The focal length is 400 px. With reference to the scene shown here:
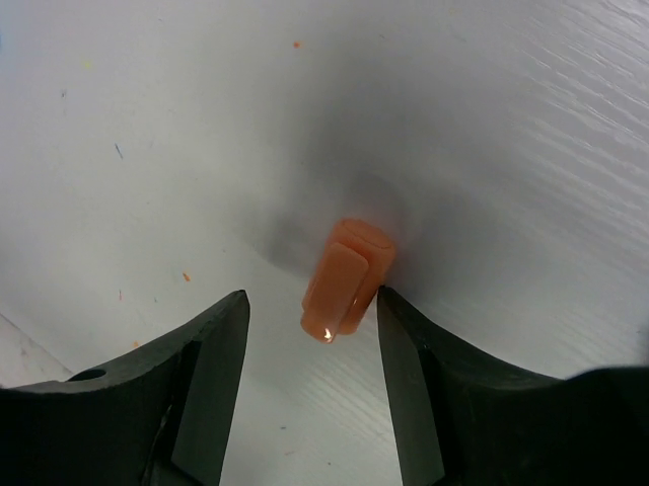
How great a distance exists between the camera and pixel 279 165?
0.15 m

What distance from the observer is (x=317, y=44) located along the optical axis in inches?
4.91

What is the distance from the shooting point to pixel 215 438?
103mm

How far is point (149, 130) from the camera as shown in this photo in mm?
165

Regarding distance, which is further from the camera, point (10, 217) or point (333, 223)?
point (10, 217)

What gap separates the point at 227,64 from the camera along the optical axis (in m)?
0.14

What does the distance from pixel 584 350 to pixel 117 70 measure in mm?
200

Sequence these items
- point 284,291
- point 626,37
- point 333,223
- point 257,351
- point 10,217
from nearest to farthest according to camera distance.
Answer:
point 626,37
point 333,223
point 284,291
point 257,351
point 10,217

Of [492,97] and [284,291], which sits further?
[284,291]

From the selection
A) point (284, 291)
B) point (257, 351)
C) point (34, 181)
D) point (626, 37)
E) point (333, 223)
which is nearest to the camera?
point (626, 37)

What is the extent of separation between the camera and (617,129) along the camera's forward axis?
0.335ft

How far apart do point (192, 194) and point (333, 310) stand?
7.9cm

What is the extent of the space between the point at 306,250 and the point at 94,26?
0.402 ft

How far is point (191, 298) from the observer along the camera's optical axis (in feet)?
0.64

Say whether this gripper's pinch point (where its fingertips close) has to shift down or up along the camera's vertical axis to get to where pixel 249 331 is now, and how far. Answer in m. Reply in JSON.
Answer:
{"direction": "down", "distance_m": 0.021}

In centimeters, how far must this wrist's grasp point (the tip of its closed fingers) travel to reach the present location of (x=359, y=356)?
3.7

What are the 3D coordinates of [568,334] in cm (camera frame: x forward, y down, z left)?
(12.7, 2.8, -7.7)

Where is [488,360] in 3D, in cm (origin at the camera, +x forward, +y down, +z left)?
(8.2, 2.4, -3.3)

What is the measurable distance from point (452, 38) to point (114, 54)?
0.428ft

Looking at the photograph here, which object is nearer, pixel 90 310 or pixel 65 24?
pixel 65 24

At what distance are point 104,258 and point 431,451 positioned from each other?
19.7 cm

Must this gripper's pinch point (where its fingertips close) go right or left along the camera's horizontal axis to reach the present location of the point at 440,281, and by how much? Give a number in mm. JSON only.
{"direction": "right", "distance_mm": 44}

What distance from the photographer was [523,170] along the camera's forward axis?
115 millimetres

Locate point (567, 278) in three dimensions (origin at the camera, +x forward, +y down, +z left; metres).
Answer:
(0.121, 0.010, -0.073)

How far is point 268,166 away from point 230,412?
85 mm

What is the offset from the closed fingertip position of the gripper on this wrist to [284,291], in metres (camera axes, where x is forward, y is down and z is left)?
(0.019, 0.000, 0.012)

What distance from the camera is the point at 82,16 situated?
157 mm
